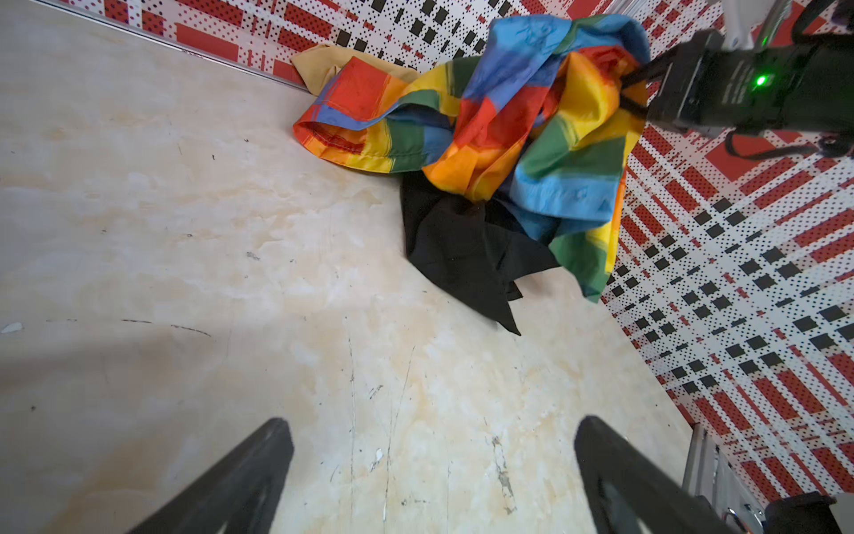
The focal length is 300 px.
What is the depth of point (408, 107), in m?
0.387
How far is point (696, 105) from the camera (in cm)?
26.8
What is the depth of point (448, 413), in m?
0.284
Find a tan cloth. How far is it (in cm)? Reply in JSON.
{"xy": [318, 63], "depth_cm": 47.6}
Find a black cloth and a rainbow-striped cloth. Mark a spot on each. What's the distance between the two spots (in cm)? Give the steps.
Black cloth: at (469, 247), depth ≈ 34.4 cm
Rainbow-striped cloth: at (511, 125), depth ≈ 33.4 cm
Offset in the image plane ≈ 13.5 cm
Depth offset = 34.4 - 33.4 = 1.0 cm
Straight-line distance = √(offset in the image plane² + depth offset²) = √(13.5² + 1.0²) = 13.5 cm
